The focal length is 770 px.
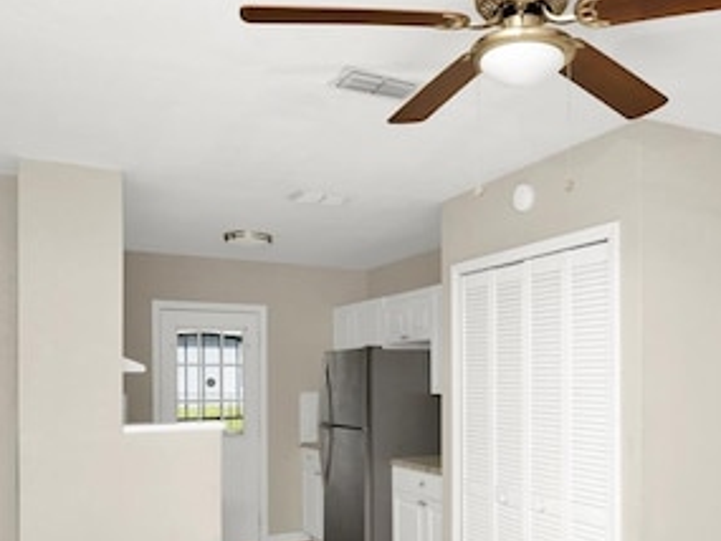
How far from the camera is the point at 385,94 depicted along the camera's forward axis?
9.38 ft

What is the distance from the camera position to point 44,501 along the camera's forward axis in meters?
3.59

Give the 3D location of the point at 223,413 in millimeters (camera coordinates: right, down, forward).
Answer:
(-1105, 1204, 6452)

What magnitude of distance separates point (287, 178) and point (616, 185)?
1643 millimetres

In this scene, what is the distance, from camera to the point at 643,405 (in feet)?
9.29

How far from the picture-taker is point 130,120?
320 centimetres

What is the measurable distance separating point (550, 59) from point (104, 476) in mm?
2946

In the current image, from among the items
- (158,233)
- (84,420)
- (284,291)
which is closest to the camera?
(84,420)

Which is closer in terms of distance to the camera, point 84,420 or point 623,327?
point 623,327

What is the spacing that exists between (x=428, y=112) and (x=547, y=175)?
58.0 inches

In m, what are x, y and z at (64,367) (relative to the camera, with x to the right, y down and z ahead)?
(-1.34, 0.47, 3.69)

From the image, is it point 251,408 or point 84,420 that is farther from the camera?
point 251,408

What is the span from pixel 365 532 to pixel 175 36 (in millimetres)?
3524

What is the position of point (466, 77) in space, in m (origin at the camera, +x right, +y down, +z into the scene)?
(0.26, -0.45, 1.92)

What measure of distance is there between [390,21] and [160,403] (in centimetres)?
507

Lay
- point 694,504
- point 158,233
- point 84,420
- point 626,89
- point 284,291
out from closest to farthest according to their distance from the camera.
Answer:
1. point 626,89
2. point 694,504
3. point 84,420
4. point 158,233
5. point 284,291

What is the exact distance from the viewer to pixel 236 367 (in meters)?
6.53

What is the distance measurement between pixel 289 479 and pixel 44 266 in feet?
11.2

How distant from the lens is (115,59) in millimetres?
2648

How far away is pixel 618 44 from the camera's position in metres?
2.36

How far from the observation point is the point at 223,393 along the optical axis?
6471 mm

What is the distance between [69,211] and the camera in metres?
3.80

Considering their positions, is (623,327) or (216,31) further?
(623,327)
